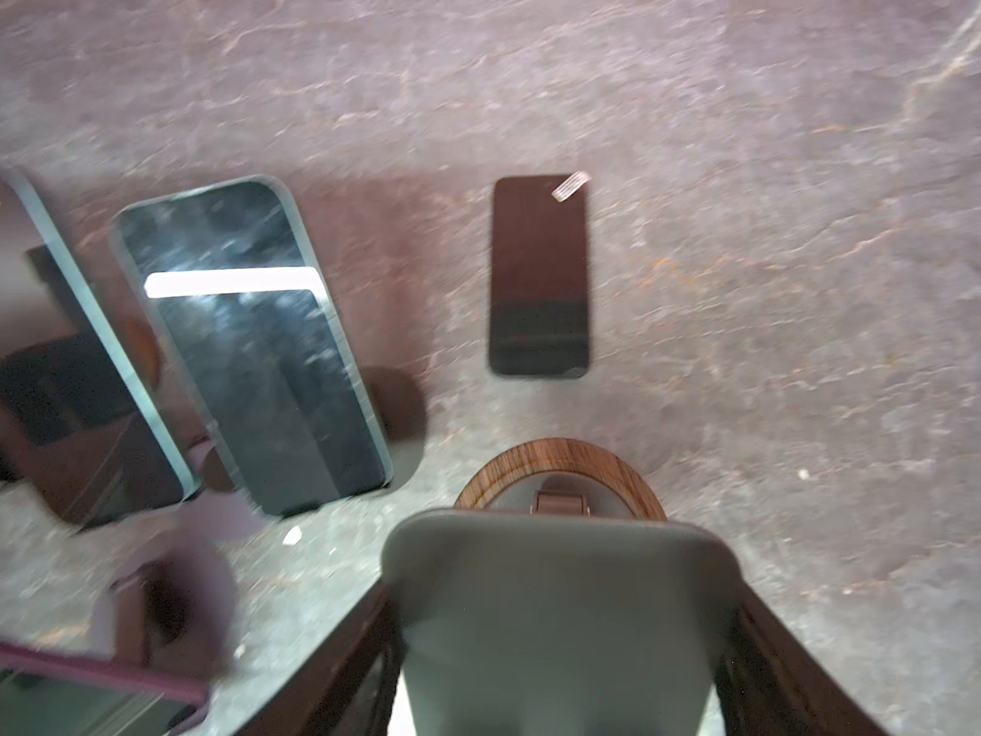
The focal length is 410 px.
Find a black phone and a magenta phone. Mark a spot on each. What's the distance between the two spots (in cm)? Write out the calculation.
Black phone: at (539, 320), depth ≈ 28.8 cm
Magenta phone: at (93, 703), depth ≈ 18.6 cm
Gap in the image plane ≈ 26.2 cm
Depth gap = 28.8 - 18.6 = 10.2 cm
Total distance = √(gap in the image plane² + depth gap²) = √(26.2² + 10.2²) = 28.1 cm
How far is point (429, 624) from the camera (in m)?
0.078
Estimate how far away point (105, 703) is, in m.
0.189
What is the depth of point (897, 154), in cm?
32.3
